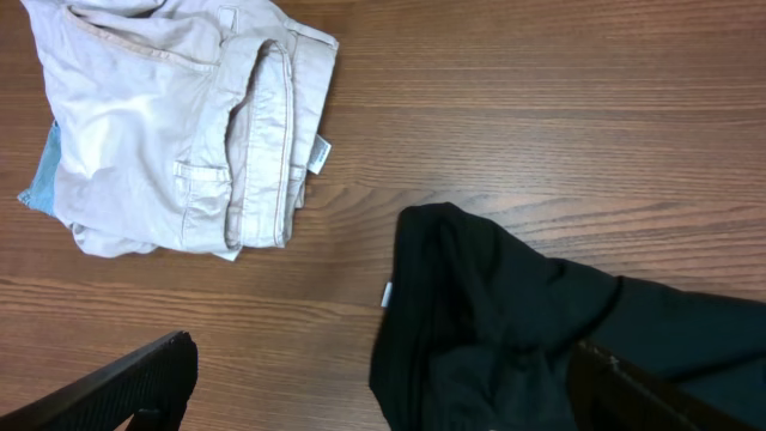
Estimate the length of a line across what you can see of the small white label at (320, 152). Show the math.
Real size ≈ 3.6 cm
Opposite edges: (314, 172), (324, 140)
Size in the image = sqrt((324 - 314)^2 + (172 - 140)^2) = 34 px
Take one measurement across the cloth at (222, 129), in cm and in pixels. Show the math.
Real size ≈ 25.4 cm
Opposite edges: (60, 129), (316, 129)
Size in the image = 316 - 60 = 256 px
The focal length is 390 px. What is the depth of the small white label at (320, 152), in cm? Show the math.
Distance = focal length * real size / size in the image = 390 * 3.6 / 34 = 41.3 cm
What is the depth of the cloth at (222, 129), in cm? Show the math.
Distance = focal length * real size / size in the image = 390 * 25.4 / 256 = 38.7 cm
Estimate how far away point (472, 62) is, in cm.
41.7
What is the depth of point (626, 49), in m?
0.404
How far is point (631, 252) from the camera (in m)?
0.387
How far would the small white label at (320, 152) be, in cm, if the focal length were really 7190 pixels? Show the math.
Distance = focal length * real size / size in the image = 7190 * 3.6 / 34 = 761.3 cm
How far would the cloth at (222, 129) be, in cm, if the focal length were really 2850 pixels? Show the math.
Distance = focal length * real size / size in the image = 2850 * 25.4 / 256 = 282.8 cm
